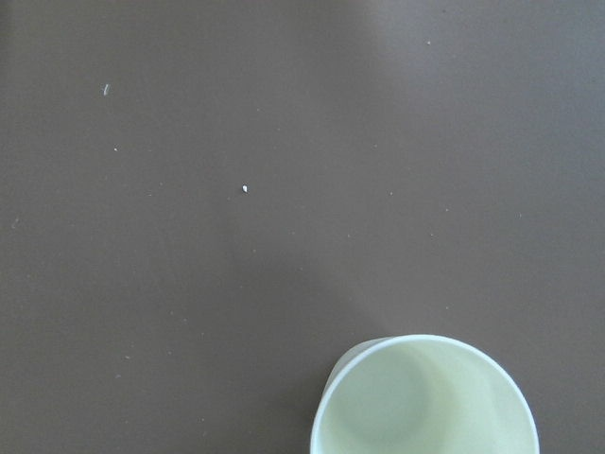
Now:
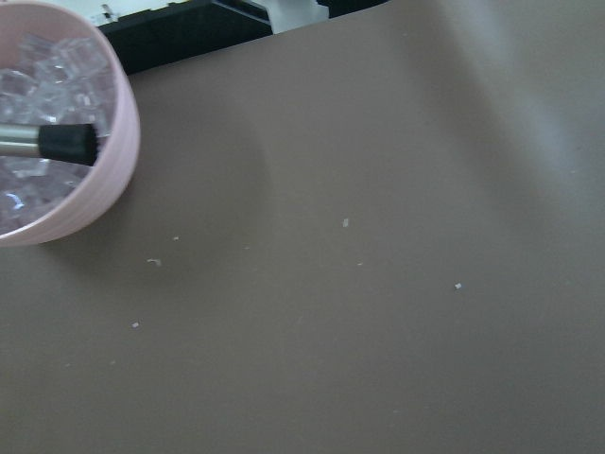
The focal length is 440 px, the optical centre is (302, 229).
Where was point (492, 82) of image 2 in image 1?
out of view
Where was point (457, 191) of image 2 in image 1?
[267, 57]
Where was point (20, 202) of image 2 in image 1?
out of view
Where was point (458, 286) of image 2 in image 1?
[245, 188]
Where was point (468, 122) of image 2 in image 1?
out of view
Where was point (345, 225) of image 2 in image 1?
[104, 93]
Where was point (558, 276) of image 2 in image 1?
[383, 183]
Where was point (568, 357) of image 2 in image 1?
[378, 292]
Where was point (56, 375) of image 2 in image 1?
out of view
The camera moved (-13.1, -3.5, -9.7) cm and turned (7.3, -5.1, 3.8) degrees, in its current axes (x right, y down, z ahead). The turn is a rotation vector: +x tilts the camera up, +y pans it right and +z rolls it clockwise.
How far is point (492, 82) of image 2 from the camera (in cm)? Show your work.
Match in image 1: out of view, so can't triangulate
Estimated depth: about 39.1 cm
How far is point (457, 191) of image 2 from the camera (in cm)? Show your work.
Match in image 1: (267, 57)
Lens distortion: small
With the camera's turn undone = (267, 57) rotated by (-7.3, 5.1, -3.8) degrees = (298, 121)
Disparity in x = 298 - 457 = -159 px
Pixels from centre = 298 - 302 = -4 px
Depth = (focal length * move right - pixels from centre * move ahead) / disparity = (440 * (-13.1) - (-4) * (-9.7)) / (-159) = (-5764 - 38.8) / (-159) = -5802.8 / (-159) = 36.5 cm
